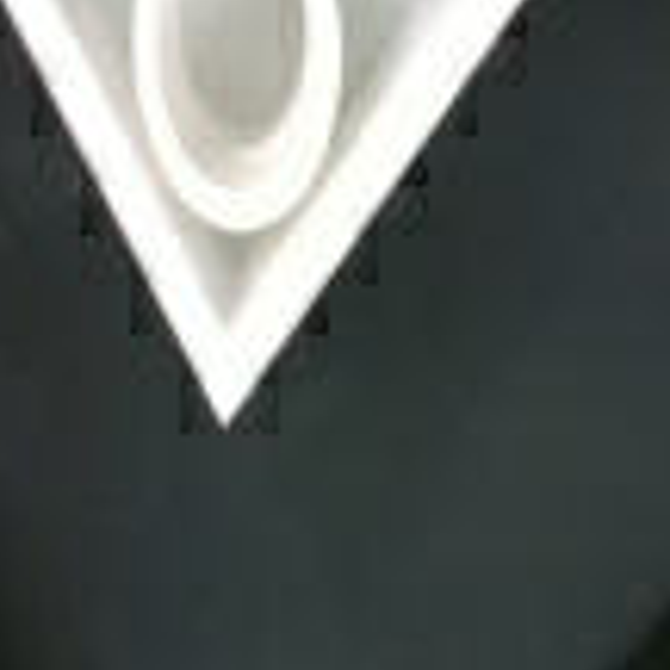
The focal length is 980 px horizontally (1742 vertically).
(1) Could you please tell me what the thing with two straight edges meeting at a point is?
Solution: It is a V-shaped frame with a rounded ring inside it, though its exact identity isn't clear.
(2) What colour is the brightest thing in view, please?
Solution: White.
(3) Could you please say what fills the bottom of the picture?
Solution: It is a plain, dark area with no distinct objects on it.
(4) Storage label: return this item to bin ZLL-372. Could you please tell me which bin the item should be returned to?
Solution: Bin ZLL-372.
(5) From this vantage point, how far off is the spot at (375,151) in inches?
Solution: 6.1
